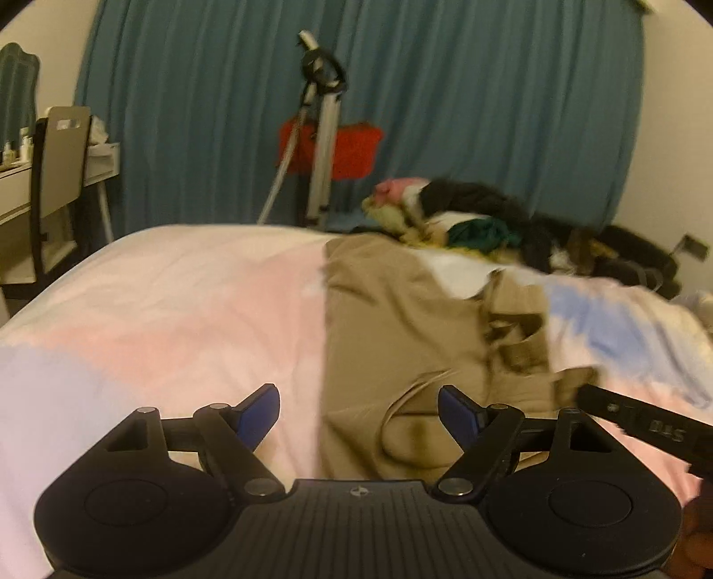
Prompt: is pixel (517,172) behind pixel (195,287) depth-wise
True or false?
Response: True

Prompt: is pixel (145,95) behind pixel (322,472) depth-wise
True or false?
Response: True

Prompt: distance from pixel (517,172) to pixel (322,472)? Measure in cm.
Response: 169.1 cm

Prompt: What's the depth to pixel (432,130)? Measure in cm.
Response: 135.7 cm

